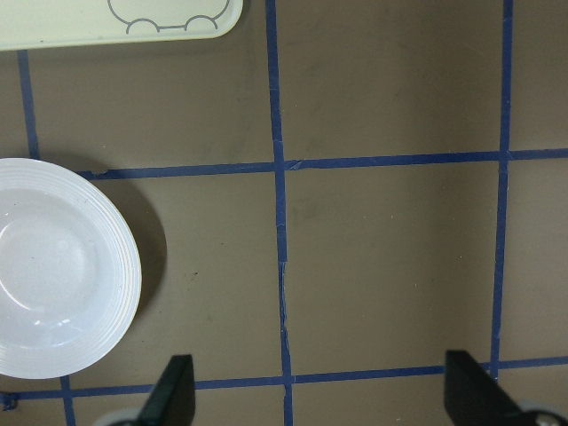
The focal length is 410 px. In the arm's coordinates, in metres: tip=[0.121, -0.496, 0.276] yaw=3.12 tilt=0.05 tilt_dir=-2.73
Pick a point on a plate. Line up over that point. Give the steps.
Plate: at (72, 275)
Going straight down, the gripper lands at: (287, 243)
Gap right in the picture ≈ -0.224 m
Gap up in the picture ≈ -0.026 m
Picture right, in the arm's axes = (cos(yaw), sin(yaw)) = (cos(3.12), sin(3.12)) = (-1.000, 0.022)
Picture up, in the arm's axes = (-sin(yaw), cos(yaw)) = (-0.022, -1.000)
Move = gap right × picture right + gap up × picture up = -0.224 × (-1.000, 0.022) + (-0.026) × (-0.022, -1.000) = (0.225, 0.021) m
New position = tip + move = (0.121, -0.496) + (0.225, 0.021) = (0.346, -0.475) m
Distance to move = √(0.225² + 0.021²) = 0.226 m
Lined up before moving (within 0.02 m)? 0.226 ≥ 0.02, so no
